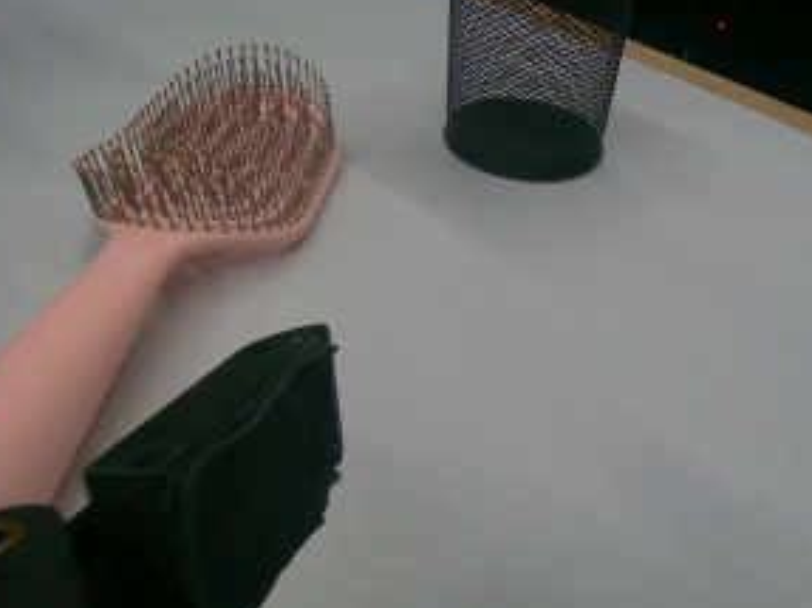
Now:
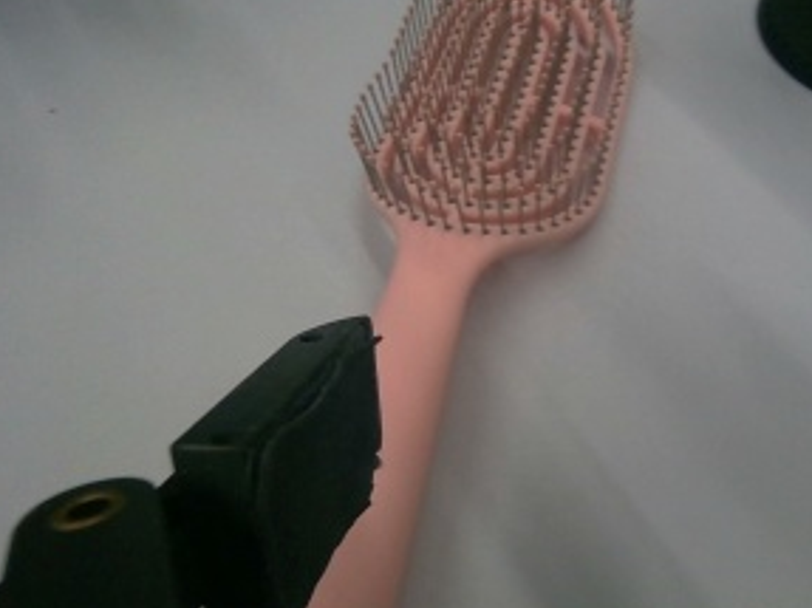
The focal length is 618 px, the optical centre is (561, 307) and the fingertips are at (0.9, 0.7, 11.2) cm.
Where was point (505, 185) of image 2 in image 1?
[217, 208]
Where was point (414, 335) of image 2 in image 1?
[103, 300]
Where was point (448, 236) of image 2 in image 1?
[156, 232]
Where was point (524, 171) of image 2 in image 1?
[241, 203]
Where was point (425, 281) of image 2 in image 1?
[128, 261]
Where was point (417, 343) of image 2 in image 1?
[104, 307]
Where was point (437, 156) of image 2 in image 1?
[160, 200]
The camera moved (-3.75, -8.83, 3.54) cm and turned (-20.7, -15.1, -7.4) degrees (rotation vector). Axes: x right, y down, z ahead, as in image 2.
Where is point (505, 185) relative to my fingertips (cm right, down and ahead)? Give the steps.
Same point in image 1: (217, 208)
Lens distortion: small
Without the rotation = (217, 208) rotated by (20.7, 15.1, 7.4) degrees = (406, -59)
Disparity in y = -59 - 185 = -244 px
Pixels from centre = -59 - 307 = -366 px
Depth = (focal length · move down - pixels from centre · move ahead) / disparity = (618 · (-8.83) - (-366) · 3.54) / (-244) = (-5456.94 - (-1295.64)) / (-244) = -4161.3 / (-244) = 17.1 cm
Right of the camera = (x - centre x) · depth / focal length = (505 - 561) · 17.1 / 618 = -1.5 cm
Down from the camera = (y - centre y) · depth / focal length = (185 - 307) · 17.1 / 618 = -3.4 cm
From the fingertips = (right, down, depth) - fingertips = (-1.5, -3.4, 17.1) - (0.9, 0.7, 11.2) = (-2.4, -4.1, 5.9) cm
Between the fingers? no
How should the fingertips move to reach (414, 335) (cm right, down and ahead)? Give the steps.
Same point in image 1: (103, 300)
Lens distortion: small
Without the rotation = (103, 300) rotated by (20.7, 15.1, 7.4) degrees = (311, 36)
Disparity in y = 36 - 335 = -299 px
Pixels from centre = 36 - 307 = -271 px
Depth = (focal length · move down - pixels from centre · move ahead) / disparity = (618 · (-8.83) - (-271) · 3.54) / (-299) = (-5456.94 - (-959.34)) / (-299) = -4497.6 / (-299) = 15.0 cm
Right of the camera = (x - centre x) · depth / focal length = (414 - 561) · 15.0 / 618 = -3.6 cm
Down from the camera = (y - centre y) · depth / focal length = (335 - 307) · 15.0 / 618 = 0.7 cm
From the fingertips = (right, down, depth) - fingertips = (-3.6, 0.7, 15.0) - (0.9, 0.7, 11.2) = (-4.5, 0.0, 3.8) cm
Between the fingers? no
